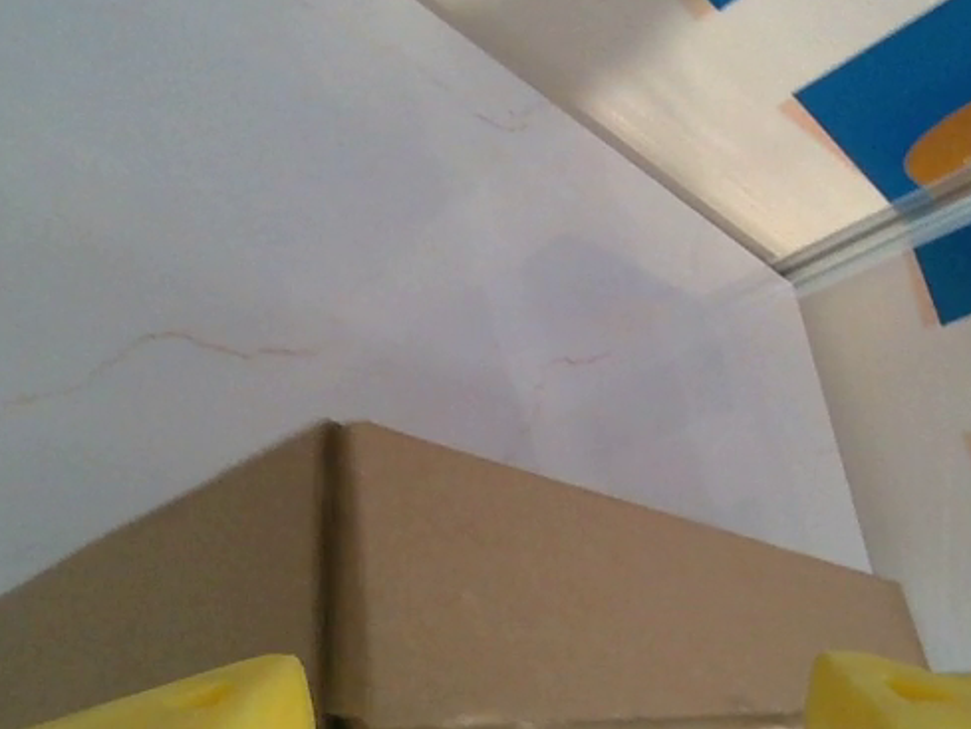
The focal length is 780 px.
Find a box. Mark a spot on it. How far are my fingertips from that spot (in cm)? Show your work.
Where the fingertips would meet: pixel (558, 692), depth: about 9.4 cm
Box: pixel (564, 592), depth: about 15.2 cm
Forward = object depth - fingertip depth = 15.2 - 9.4 = 5.8 cm
Right of the fingertips: about 0.2 cm
Down from the fingertips: about 0.2 cm
Total distance = sqrt(forward^2 + right^2 + down^2) = sqrt(5.8^2 + 0.2^2 + 0.2^2) = 5.8 cm
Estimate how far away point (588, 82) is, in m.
0.611
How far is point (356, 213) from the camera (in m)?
0.389
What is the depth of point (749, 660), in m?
0.197
